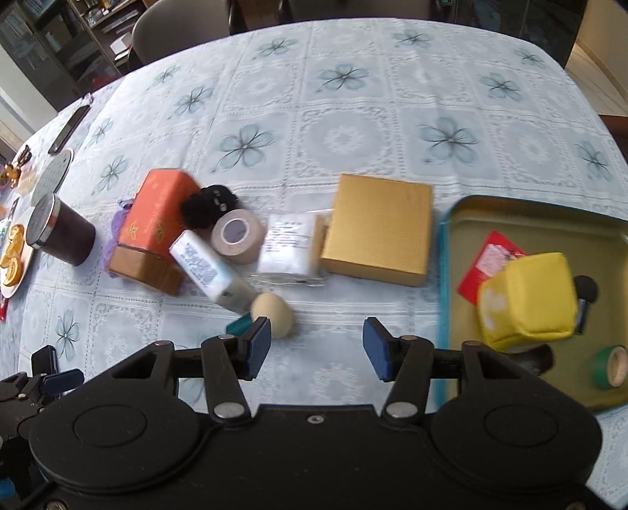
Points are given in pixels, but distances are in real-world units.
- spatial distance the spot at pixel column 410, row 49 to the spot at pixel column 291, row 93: 23 centimetres
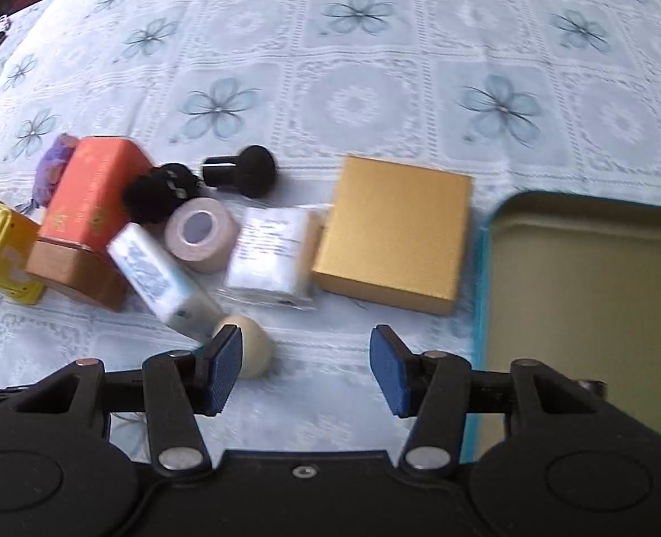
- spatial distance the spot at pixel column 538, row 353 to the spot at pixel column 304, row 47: 34 centimetres
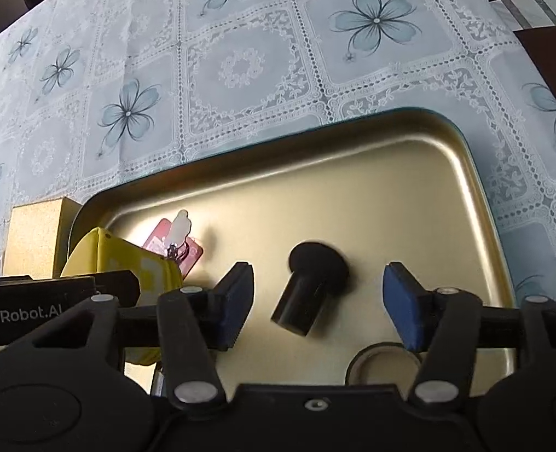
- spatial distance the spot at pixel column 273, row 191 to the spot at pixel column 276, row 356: 12 centimetres
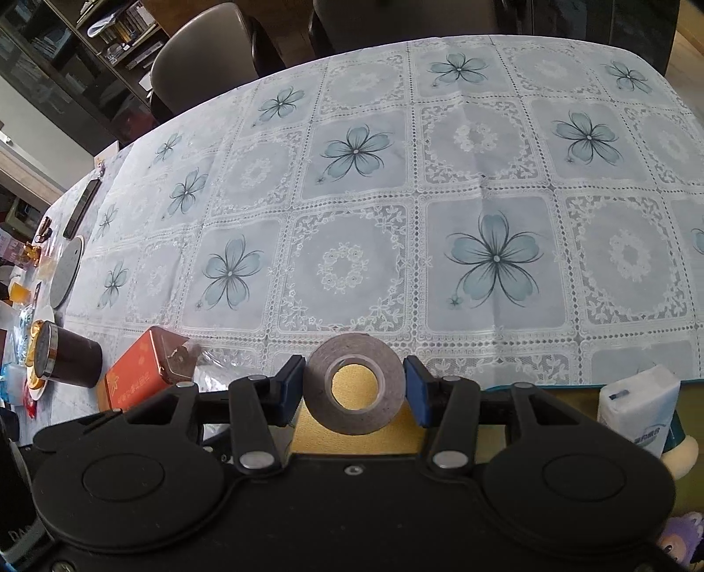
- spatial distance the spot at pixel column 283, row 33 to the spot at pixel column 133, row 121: 145 centimetres
